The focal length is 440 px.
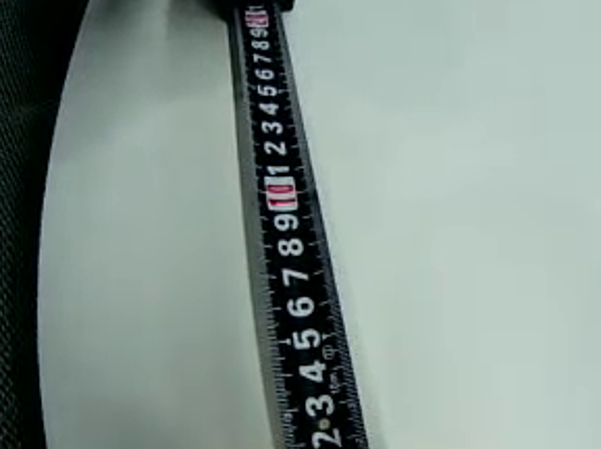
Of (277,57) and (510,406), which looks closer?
(510,406)

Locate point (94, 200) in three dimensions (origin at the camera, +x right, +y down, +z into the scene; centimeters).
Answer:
(-8.5, -1.2, 16.9)

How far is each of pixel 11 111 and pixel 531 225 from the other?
0.247 metres

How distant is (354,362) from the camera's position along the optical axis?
0.441 ft

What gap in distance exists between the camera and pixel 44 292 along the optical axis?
0.504 ft

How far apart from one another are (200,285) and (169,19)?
0.502ft

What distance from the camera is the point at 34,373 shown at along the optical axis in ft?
0.496

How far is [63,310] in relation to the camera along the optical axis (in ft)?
0.492

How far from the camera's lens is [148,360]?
14.0 cm

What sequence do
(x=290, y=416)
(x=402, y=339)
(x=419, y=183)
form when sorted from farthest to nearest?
(x=419, y=183)
(x=402, y=339)
(x=290, y=416)

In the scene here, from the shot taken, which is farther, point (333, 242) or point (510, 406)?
point (333, 242)

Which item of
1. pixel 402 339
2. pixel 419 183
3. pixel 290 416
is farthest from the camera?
pixel 419 183

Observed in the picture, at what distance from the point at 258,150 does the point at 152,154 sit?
0.050m

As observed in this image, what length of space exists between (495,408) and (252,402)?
0.079 metres

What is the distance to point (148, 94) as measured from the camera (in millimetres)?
191

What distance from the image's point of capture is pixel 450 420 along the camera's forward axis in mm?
124

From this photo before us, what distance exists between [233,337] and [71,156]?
0.114 m

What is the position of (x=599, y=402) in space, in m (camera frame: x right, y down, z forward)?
(0.105, 0.060, 0.120)

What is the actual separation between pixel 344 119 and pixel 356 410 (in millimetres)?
112

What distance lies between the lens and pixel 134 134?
0.182m

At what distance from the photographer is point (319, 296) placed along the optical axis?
0.437 feet

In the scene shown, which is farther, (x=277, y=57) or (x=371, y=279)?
(x=277, y=57)

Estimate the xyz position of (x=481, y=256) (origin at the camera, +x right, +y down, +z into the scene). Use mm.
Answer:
(64, 10, 146)
